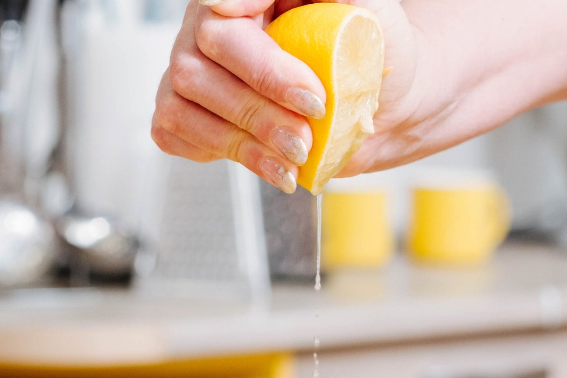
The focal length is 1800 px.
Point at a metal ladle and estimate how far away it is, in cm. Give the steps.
Pixel: (97, 247)
Endpoints: (56, 220), (134, 269)
Span in the image = sqrt((134 - 56)**2 + (269 - 220)**2) = 92 px
Physical span ~ 8.6 cm
Depth = focal length * physical span / span in the image = 1800 * 8.6 / 92 = 168.3 cm
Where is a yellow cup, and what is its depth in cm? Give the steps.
Pixel: (458, 221)
Endpoints: (408, 240), (509, 202)
Span in the image = sqrt((509 - 408)**2 + (240 - 202)**2) = 108 px
Physical span ~ 12.0 cm
Depth = focal length * physical span / span in the image = 1800 * 12.0 / 108 = 200.0 cm
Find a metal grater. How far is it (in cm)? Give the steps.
Pixel: (208, 227)
Endpoints: (191, 162), (222, 286)
Span in the image = sqrt((222 - 191)**2 + (286 - 162)**2) = 128 px
Physical span ~ 11.9 cm
Depth = focal length * physical span / span in the image = 1800 * 11.9 / 128 = 167.3 cm
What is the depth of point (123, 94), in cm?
171.8
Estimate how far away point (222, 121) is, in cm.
100.9
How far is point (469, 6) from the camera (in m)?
1.102
